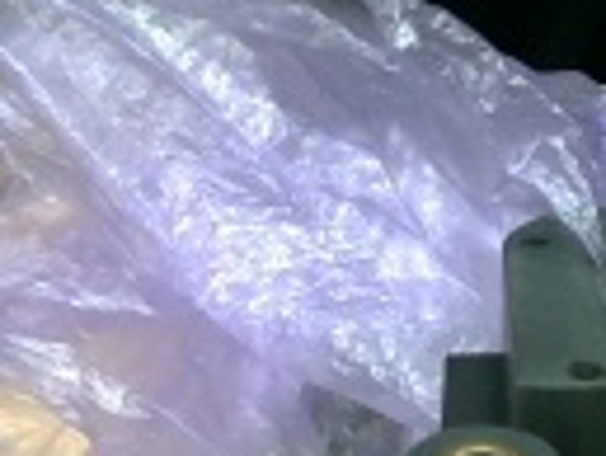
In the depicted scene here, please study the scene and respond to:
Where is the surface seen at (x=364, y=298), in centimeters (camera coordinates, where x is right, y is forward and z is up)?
(0.7, 12.1, -0.8)

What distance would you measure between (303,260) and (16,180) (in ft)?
0.13

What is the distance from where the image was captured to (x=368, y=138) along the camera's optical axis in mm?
141

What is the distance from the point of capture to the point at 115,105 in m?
0.14

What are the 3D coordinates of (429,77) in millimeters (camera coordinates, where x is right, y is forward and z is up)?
(19, 150, 22)

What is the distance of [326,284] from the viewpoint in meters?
0.12

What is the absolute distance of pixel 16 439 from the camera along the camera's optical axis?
0.14 m

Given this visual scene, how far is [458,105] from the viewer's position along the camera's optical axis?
14.4cm

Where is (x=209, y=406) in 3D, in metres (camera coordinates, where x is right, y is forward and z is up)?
(-0.011, 0.126, -0.021)

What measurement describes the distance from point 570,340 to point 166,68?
8.2 cm

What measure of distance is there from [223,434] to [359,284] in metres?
0.02

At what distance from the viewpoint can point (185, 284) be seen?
0.407 feet

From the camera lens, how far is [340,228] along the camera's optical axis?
0.13 meters

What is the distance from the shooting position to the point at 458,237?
0.409ft

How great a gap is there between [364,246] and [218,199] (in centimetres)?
1.9

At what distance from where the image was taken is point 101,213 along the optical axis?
13.2 centimetres

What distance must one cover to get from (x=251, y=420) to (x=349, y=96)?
49 mm
